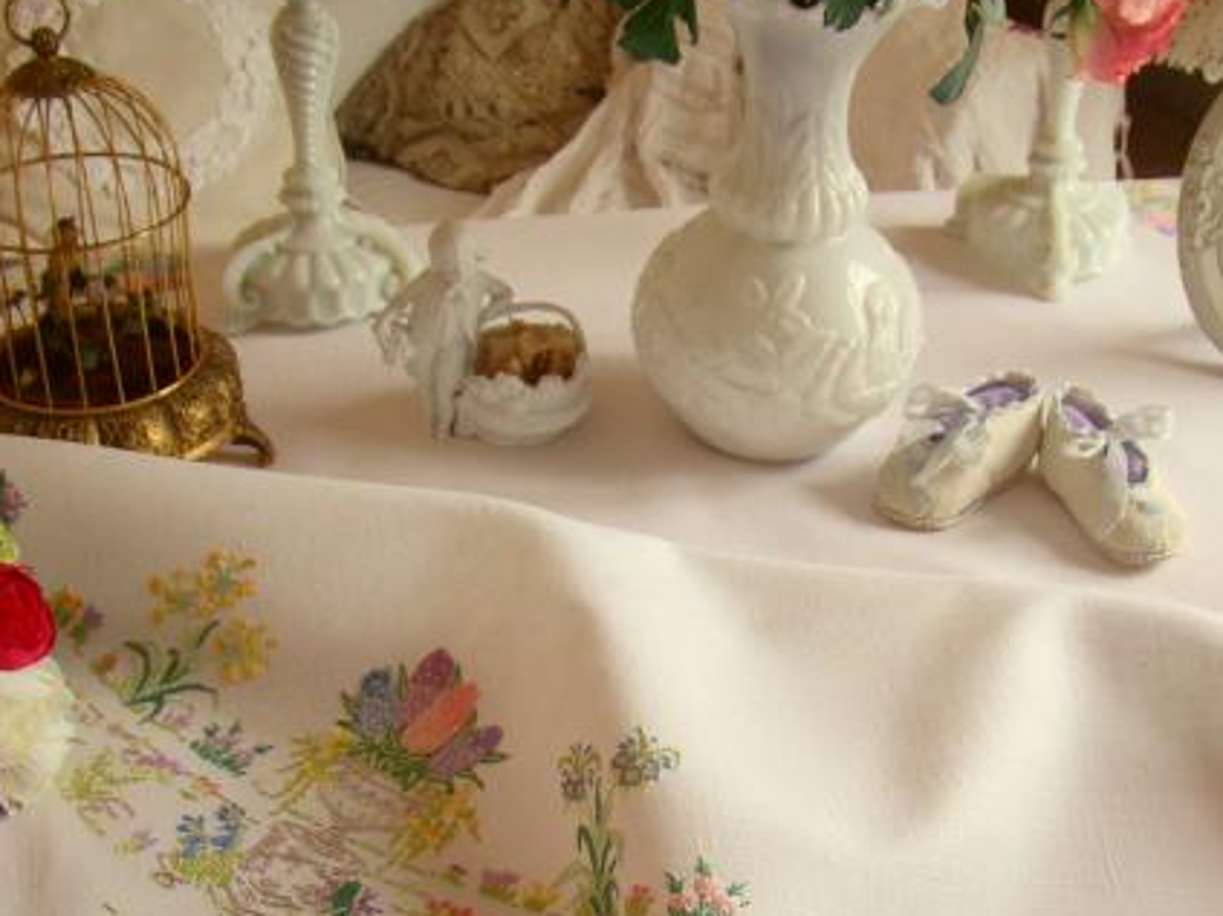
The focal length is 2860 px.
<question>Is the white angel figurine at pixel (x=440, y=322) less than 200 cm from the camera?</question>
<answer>yes</answer>
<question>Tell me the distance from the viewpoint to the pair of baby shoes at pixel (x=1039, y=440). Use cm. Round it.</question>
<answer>It's about 116 cm away.</answer>
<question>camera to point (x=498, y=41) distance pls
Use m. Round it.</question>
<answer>Roughly 1.76 m from the viewpoint.</answer>
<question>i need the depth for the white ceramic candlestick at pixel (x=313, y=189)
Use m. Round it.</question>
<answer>Around 1.26 m.</answer>
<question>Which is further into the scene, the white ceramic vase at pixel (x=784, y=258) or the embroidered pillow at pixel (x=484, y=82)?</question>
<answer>the embroidered pillow</answer>
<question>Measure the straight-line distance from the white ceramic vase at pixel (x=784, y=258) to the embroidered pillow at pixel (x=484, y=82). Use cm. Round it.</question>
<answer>Somewhere around 68 cm.</answer>
